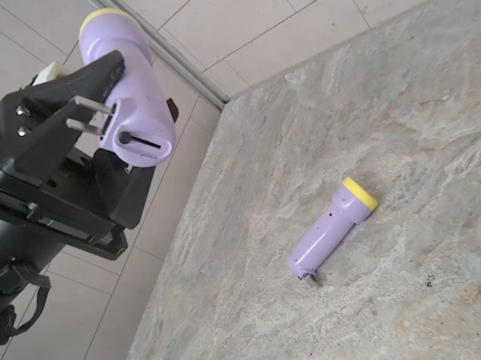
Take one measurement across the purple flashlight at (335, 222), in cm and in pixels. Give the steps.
Actual span ≈ 12.0 cm
Edge pixels: (294, 273), (362, 189)
Span in pixels = sqrt((362 - 294)^2 + (273 - 189)^2) = 108 px
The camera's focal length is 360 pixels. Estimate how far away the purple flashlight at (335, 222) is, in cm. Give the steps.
Distance from the camera = focal length * actual span / span in pixels = 360 * 12.0 / 108 = 40.0 cm
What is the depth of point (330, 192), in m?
0.49
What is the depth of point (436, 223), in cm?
36.3
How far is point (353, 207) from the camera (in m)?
0.40
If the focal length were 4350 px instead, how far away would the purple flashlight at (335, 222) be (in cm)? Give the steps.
Distance from the camera = focal length * actual span / span in pixels = 4350 * 12.0 / 108 = 483.3 cm
